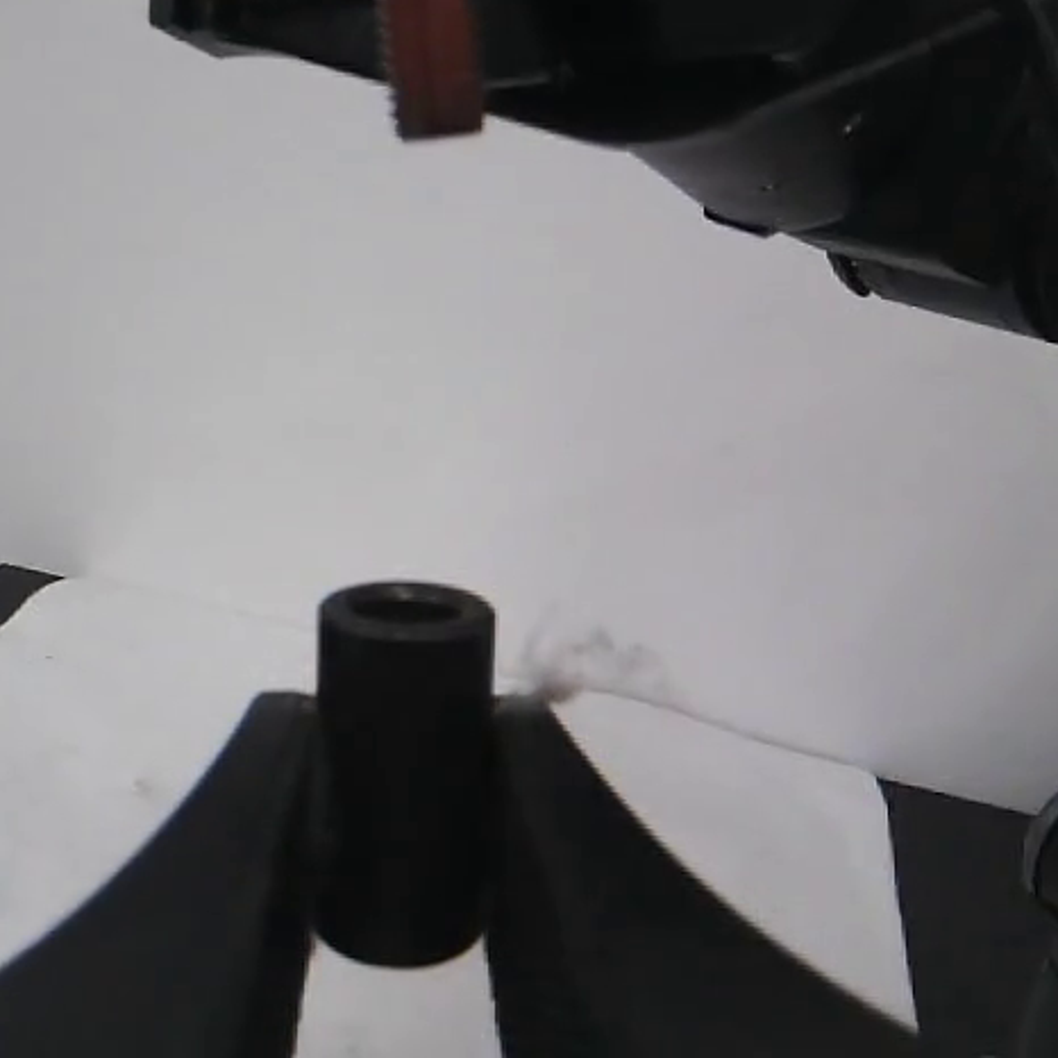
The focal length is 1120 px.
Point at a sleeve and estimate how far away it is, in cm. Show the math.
Pixel: (409, 648)
Edges: (406, 582), (406, 966)
Apparent span = 966 - 582 = 384 px
Real span ≈ 3.6 cm
Depth = focal length × real span / apparent span = 1120 × 3.6 / 384 = 10.5 cm
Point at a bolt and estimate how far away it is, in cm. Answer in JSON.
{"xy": [432, 55], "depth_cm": 9.8}
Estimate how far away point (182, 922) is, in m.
0.074
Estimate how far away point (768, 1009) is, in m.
0.065
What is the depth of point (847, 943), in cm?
54.5
